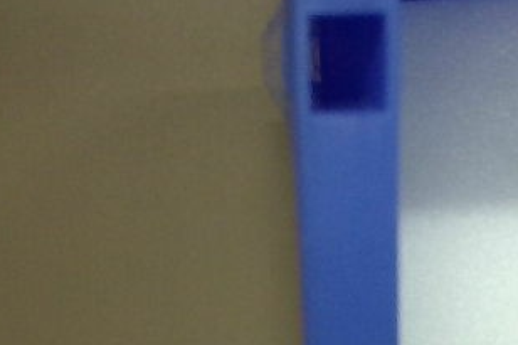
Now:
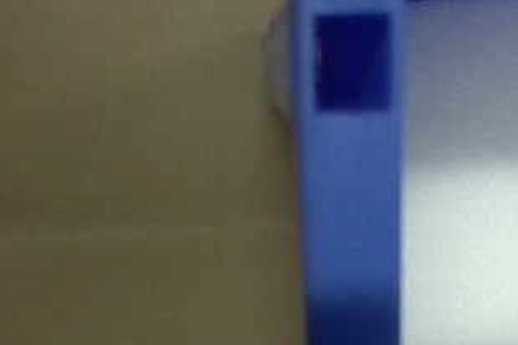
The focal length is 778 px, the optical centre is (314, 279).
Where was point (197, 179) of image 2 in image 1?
out of view
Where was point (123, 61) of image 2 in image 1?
out of view
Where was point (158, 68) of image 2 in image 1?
out of view
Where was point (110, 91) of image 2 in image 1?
out of view
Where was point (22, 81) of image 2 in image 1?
out of view
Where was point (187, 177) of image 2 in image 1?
out of view
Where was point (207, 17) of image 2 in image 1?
out of view
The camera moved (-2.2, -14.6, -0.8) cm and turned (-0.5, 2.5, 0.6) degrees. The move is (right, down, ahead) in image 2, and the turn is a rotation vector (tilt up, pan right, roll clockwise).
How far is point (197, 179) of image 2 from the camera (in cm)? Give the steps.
Same point in image 1: out of view, so can't triangulate
Depth by eye ≈ 22.2 cm
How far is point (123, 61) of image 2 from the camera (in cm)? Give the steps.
Same point in image 1: out of view, so can't triangulate
Depth by eye ≈ 21.3 cm
